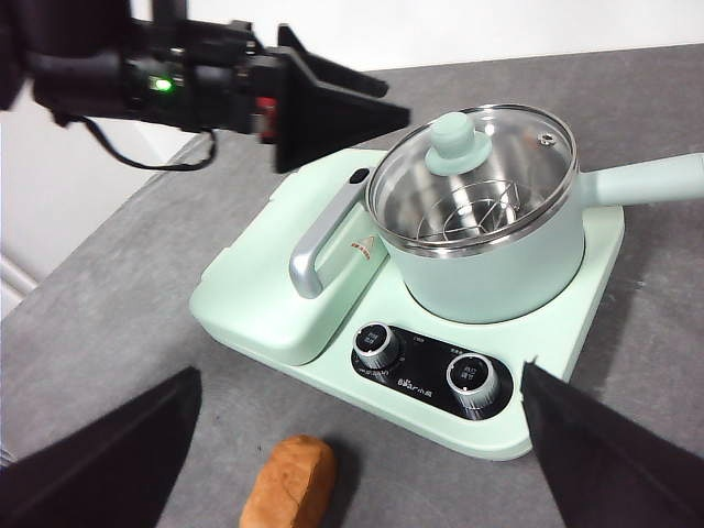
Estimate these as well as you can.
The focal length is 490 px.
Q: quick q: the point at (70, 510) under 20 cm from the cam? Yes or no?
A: Yes.
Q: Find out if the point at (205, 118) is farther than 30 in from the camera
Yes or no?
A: No.
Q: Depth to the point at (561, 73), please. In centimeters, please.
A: 66.8 cm.
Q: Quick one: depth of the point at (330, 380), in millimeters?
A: 406 mm.
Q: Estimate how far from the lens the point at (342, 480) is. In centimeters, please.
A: 40.5 cm.
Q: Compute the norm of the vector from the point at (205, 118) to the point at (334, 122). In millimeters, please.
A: 78 mm.
